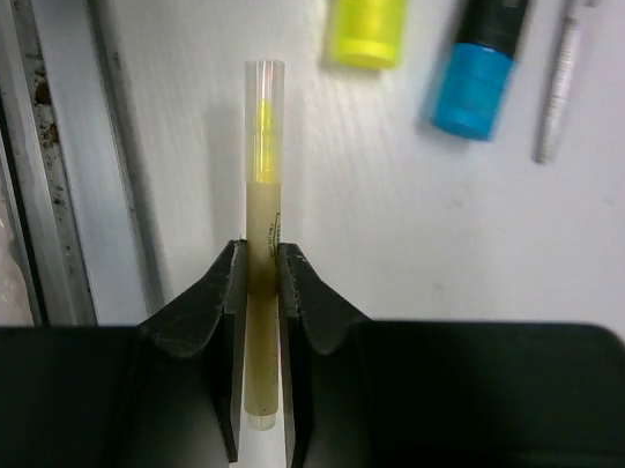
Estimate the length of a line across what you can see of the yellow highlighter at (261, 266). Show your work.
Actual size ≈ 12.1 cm
Opposite edges: (258, 429), (265, 60)
Size in the image = √((265 − 258)² + (429 − 60)²) = 369 px
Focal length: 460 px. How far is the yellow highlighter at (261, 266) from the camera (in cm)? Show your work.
Distance from the camera = focal length × actual size ÷ size in the image = 460 × 12.1 ÷ 369 = 15.1 cm
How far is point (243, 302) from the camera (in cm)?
12.6
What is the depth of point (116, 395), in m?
0.03
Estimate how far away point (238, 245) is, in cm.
13.9
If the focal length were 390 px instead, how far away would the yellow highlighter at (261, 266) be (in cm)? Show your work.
Distance from the camera = focal length × actual size ÷ size in the image = 390 × 12.1 ÷ 369 = 12.8 cm
